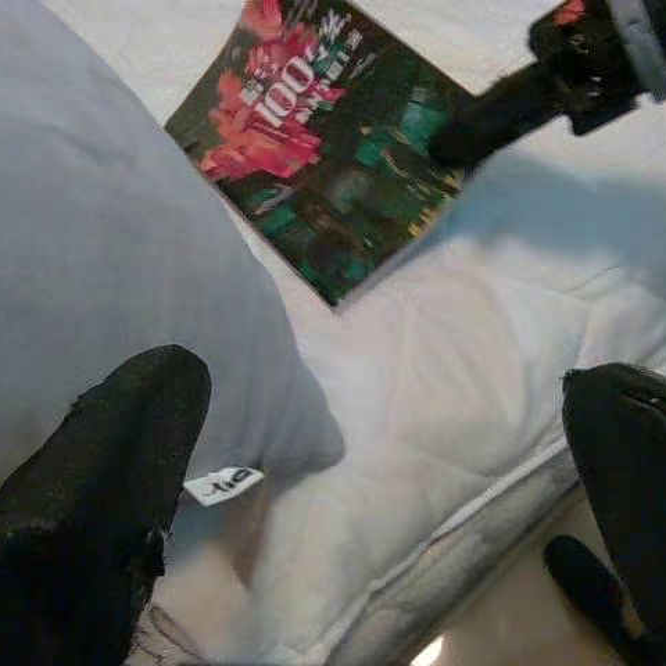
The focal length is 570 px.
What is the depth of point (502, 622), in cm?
85.3
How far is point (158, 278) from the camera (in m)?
0.183
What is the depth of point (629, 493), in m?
0.080
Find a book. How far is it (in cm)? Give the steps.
Position in the image: (312, 117)
Edge pixels: (254, 225), (396, 39)
Size in pixels = sqrt((396 - 254)^2 + (225 - 39)^2) = 234 px
Physical size: about 14.1 cm
Distance = focal length * physical size / size in pixels = 570 * 14.1 / 234 = 34.3 cm
